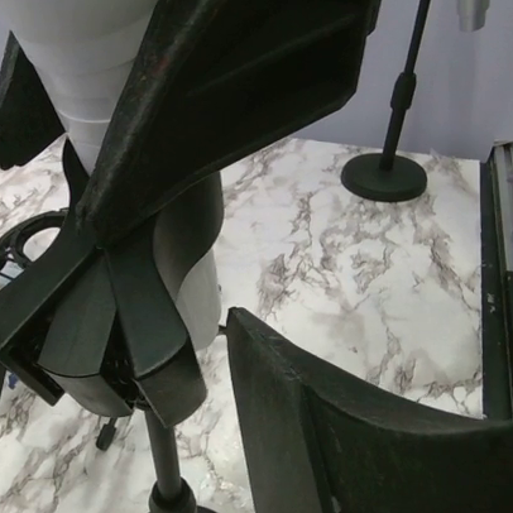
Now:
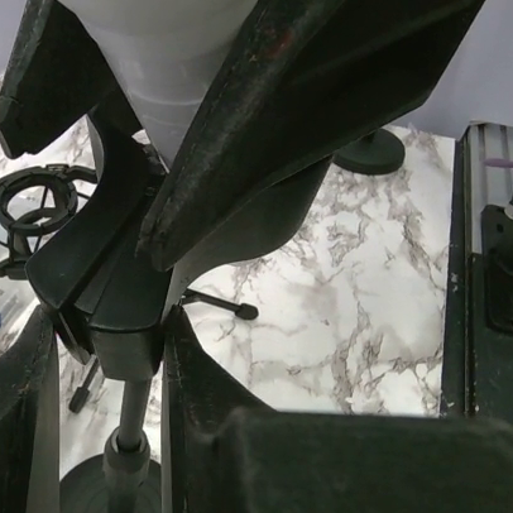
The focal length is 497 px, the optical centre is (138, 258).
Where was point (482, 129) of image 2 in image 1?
[507, 149]
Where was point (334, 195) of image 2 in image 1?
[356, 224]
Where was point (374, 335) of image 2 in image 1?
[406, 360]
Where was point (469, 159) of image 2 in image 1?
[496, 180]
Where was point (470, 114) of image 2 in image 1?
[493, 135]
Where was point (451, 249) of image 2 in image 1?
[484, 269]
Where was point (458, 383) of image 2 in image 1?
[502, 407]
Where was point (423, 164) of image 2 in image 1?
[448, 188]
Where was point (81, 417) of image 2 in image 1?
[108, 455]
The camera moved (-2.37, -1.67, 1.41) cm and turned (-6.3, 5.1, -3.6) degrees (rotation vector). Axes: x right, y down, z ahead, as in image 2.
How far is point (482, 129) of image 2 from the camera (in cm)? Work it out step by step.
In image 1: (507, 149)
Lens distortion: too large to triangulate
Depth ≈ 72.2 cm
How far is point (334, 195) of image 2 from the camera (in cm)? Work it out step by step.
In image 1: (356, 224)
Lens distortion: small
Corrected for the turn = (356, 224) rotated by (6.3, -5.1, 3.6) degrees = (311, 183)
Parallax in x = 311 - 334 = -23 px
Pixels from centre = 311 - 138 = 173 px
Depth = (focal length × move right - pixels from centre × move ahead) / parallax = (497 × (-2.37) - 173 × 1.41) / (-23) = (-1177.89 - 243.93) / (-23) = -1421.82 / (-23) = 61.8 cm
